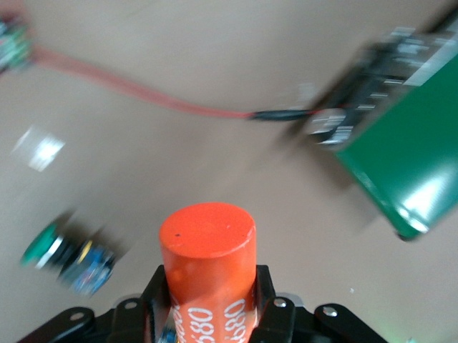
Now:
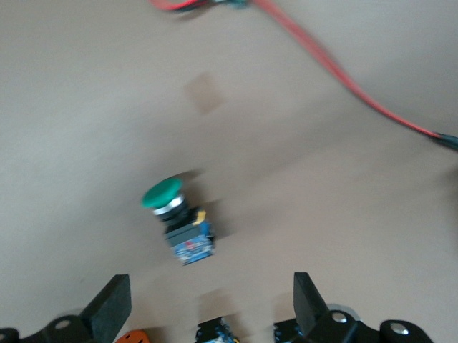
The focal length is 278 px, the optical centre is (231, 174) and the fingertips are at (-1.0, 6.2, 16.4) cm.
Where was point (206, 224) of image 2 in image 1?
[100, 251]
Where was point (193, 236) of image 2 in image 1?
[83, 270]
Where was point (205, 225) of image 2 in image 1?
[98, 253]
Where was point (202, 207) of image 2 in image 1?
[88, 239]
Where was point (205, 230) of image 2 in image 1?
[98, 258]
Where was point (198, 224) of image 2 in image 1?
[83, 258]
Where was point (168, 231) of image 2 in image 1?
[61, 274]
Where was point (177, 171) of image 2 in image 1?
[50, 218]
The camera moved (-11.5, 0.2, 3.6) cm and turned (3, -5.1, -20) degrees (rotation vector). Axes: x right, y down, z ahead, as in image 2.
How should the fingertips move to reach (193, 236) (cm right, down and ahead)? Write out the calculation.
Same point in image 1: (83, 270)
Lens distortion: small
Corrected for the turn = (83, 270) rotated by (-3, 5.1, 20) degrees = (86, 231)
Disparity in x = 86 - 193 = -107 px
Pixels from centre = 86 - 231 = -145 px
Depth = (focal length * move right - pixels from centre * move ahead) / disparity = (278 * (-11.5) - (-145) * 3.6) / (-107) = (-3197 - (-522)) / (-107) = -2675 / (-107) = 25.0 cm
Right of the camera = (x - centre x) * depth / focal length = (193 - 231) * 25.0 / 278 = -3.4 cm
Down from the camera = (y - centre y) * depth / focal length = (236 - 174) * 25.0 / 278 = 5.6 cm
Offset = (right, down, depth) - fingertips = (-3.4, 5.6, 25.0) - (-1.0, 6.2, 16.4) = (-2.4, -0.6, 8.6) cm
Between the fingers? no
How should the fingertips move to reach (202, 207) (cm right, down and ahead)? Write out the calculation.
Same point in image 1: (88, 239)
Lens distortion: small
Corrected for the turn = (88, 239) rotated by (-3, 5.1, 20) degrees = (101, 204)
Disparity in x = 101 - 202 = -101 px
Pixels from centre = 101 - 231 = -130 px
Depth = (focal length * move right - pixels from centre * move ahead) / disparity = (278 * (-11.5) - (-130) * 3.6) / (-101) = (-3197 - (-468)) / (-101) = -2729 / (-101) = 27.0 cm
Right of the camera = (x - centre x) * depth / focal length = (202 - 231) * 27.0 / 278 = -2.8 cm
Down from the camera = (y - centre y) * depth / focal length = (207 - 174) * 27.0 / 278 = 3.2 cm
Offset = (right, down, depth) - fingertips = (-2.8, 3.2, 27.0) - (-1.0, 6.2, 16.4) = (-1.8, -3.0, 10.6) cm
Between the fingers? no
